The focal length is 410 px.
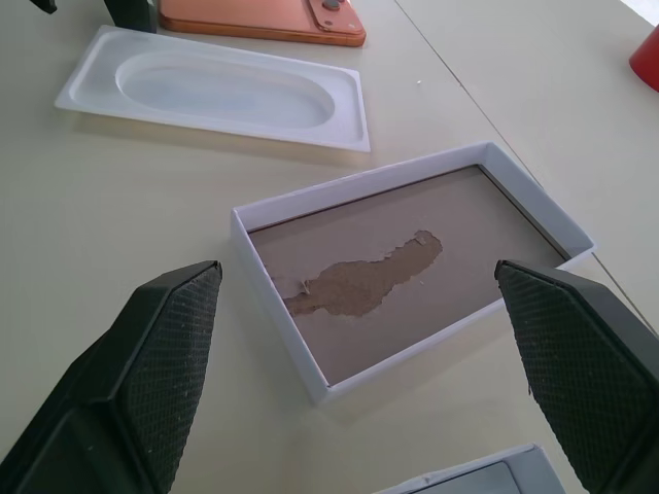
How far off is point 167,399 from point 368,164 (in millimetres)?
221

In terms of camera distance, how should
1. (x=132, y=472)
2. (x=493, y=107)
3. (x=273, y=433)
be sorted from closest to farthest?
(x=132, y=472)
(x=273, y=433)
(x=493, y=107)

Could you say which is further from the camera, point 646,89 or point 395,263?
point 646,89

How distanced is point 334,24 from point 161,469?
1.145 feet

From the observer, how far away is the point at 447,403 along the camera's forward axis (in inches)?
6.93

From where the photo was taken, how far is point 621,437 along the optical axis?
0.060 meters

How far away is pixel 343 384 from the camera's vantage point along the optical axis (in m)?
0.158

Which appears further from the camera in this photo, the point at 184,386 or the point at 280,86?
the point at 280,86

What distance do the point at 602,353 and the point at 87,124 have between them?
10.45 inches

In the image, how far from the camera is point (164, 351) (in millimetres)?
68

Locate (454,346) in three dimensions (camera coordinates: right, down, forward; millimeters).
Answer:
(63, 48, 196)

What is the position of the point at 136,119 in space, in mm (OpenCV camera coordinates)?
(-114, -77, 245)

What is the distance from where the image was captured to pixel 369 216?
0.782 ft

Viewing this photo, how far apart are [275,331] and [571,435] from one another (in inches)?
5.06

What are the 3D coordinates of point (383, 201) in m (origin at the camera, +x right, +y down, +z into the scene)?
(0.036, -0.028, 0.248)

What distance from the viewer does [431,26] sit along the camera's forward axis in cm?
41.1

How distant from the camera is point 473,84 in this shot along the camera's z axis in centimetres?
36.1

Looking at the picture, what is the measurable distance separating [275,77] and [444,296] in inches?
7.72

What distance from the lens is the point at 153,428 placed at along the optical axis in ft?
0.207

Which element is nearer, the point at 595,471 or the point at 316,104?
the point at 595,471

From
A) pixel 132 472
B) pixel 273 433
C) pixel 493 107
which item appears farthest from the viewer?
pixel 493 107

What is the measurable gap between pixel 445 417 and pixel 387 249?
91 mm

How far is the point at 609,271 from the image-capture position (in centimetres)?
26.3
